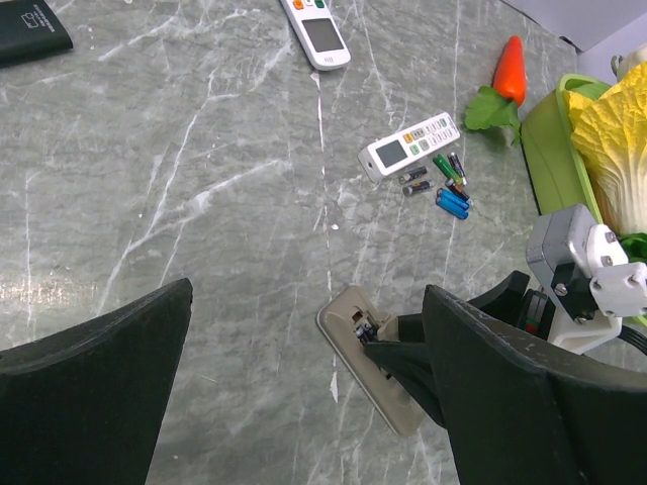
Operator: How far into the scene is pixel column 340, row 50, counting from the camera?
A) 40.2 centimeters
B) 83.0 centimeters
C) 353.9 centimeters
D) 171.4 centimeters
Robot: A) 40.2 centimeters
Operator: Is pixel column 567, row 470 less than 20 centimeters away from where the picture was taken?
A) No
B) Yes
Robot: B) Yes
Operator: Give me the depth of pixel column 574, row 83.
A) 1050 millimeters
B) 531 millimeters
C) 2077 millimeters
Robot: B) 531 millimeters
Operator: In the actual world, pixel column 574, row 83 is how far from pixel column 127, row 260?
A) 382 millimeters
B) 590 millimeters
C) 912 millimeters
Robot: B) 590 millimeters
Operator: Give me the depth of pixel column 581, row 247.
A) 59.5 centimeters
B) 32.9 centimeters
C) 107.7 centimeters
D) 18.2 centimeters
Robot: D) 18.2 centimeters
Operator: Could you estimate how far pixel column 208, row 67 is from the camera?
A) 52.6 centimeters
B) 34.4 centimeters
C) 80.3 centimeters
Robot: B) 34.4 centimeters
